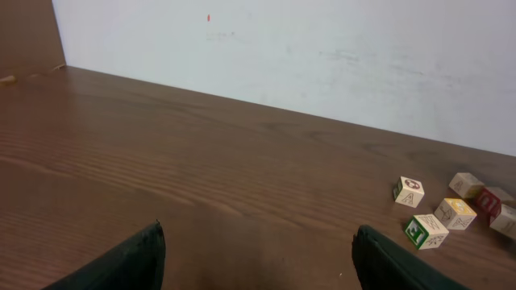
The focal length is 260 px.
Does the end effector have to travel left to line up with the green block seen at (414,229)? (Y/N) Answer: N
After a 300 millimeters push forward along its pointing axis, is the end effector still shy of the green block seen at (414,229)? (Y/N) Answer: N
